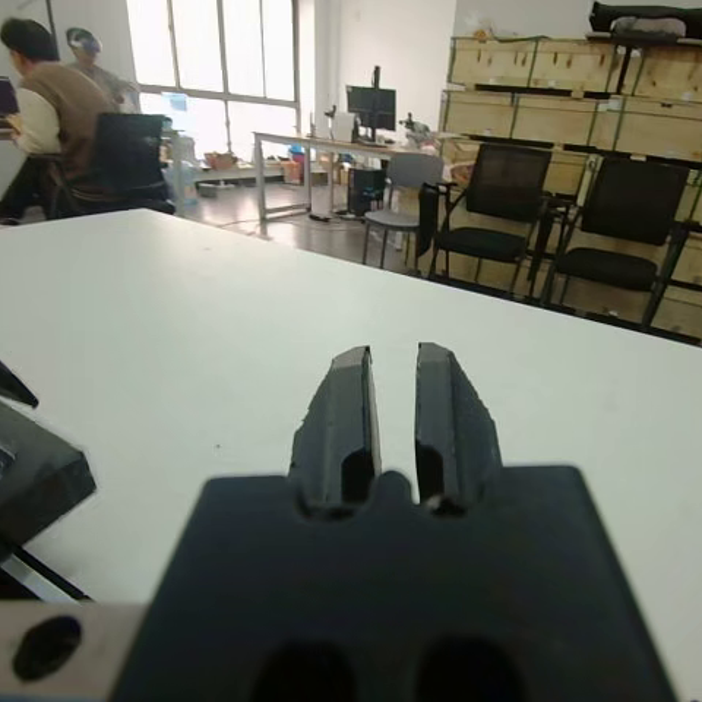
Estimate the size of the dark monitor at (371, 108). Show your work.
Physical size ≈ 46.0 cm
Edge pixels: (348, 108), (395, 108)
Apparent size = 395 − 348 = 47 px
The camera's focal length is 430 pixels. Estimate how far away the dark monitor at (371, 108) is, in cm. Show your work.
Depth = focal length × physical size ÷ apparent size = 430 × 46.0 ÷ 47 = 420.9 cm
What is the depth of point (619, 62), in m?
2.506
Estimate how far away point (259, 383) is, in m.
0.370
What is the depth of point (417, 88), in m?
4.185
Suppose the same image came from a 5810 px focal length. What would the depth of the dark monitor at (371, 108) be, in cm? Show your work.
Depth = focal length × physical size ÷ apparent size = 5810 × 46.0 ÷ 47 = 5686.4 cm
